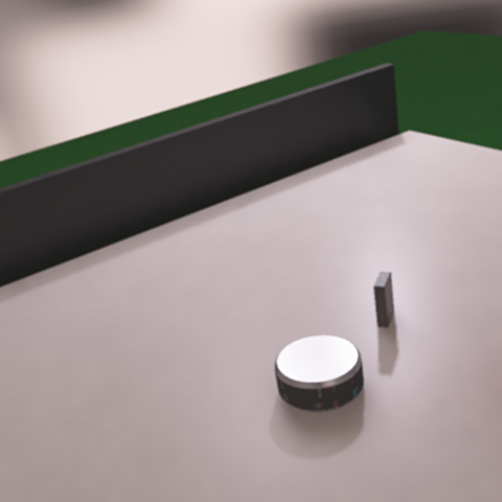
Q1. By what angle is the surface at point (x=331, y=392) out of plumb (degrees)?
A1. 0

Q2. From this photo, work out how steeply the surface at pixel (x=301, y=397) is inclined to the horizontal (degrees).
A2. 90

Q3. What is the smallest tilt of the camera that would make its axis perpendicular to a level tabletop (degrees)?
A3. 65

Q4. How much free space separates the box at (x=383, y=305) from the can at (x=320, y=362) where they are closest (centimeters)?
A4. 7.5

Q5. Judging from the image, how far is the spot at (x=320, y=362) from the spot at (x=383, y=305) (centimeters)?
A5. 12.6

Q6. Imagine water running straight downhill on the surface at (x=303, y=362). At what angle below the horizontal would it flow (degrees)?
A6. 0

